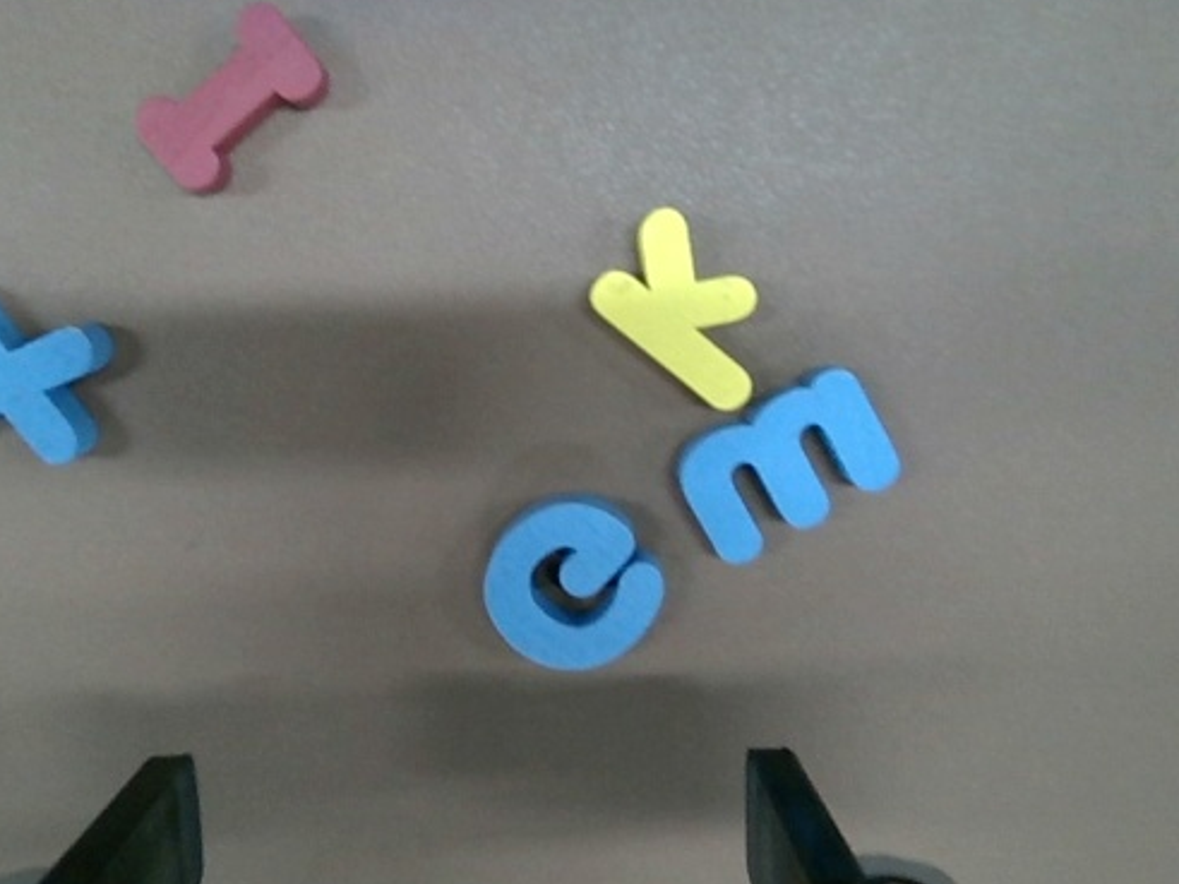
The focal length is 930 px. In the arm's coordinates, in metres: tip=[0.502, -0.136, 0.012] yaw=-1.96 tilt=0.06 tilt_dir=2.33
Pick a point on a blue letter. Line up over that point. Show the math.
Blue letter: pixel (582, 532)
Going straight down, the gripper lands at: (483, 715)
Error right in the image ≈ 0.020 m
Error up in the image ≈ 0.039 m
Image right, in the arm's axes = (cos(yaw), sin(yaw)) = (cos(-1.96), sin(-1.96)) = (-0.379, -0.925)
Image up, in the arm's axes = (-sin(yaw), cos(yaw)) = (0.925, -0.379)
Move = error right · image right + error up · image up = 0.020 · (-0.379, -0.925) + 0.039 · (0.925, -0.379) = (0.028, -0.033) m
New position = tip + move = (0.502, -0.136) + (0.028, -0.033) = (0.530, -0.169) m
Length of the move = √(0.028² + (-0.033)²) = 0.043 m
Lined up before moving (within 0.02 m)? 0.043 ≥ 0.02, so no
